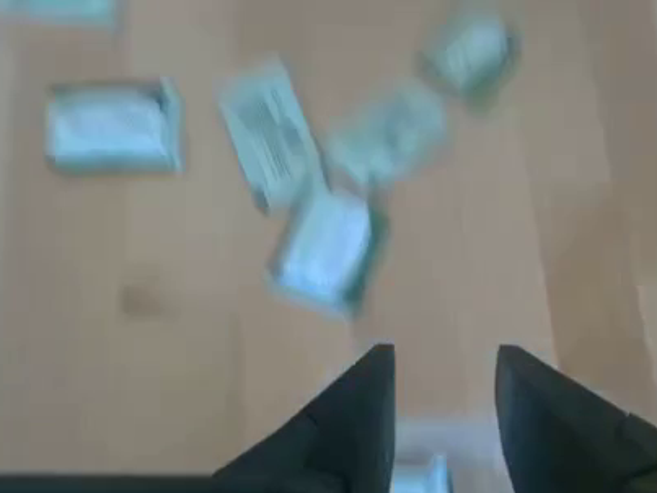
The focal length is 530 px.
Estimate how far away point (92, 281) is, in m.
0.215
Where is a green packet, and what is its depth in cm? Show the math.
Position in the image: (113, 119)
Edges: (47, 127), (179, 124)
Size in pixels = sqrt((179 - 47)**2 + (127 - 124)**2) = 132 px
Physical size ~ 5.4 cm
Distance from the camera = focal length * physical size / size in pixels = 530 * 5.4 / 132 = 21.7 cm
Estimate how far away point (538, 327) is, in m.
0.247
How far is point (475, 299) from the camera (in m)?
0.245
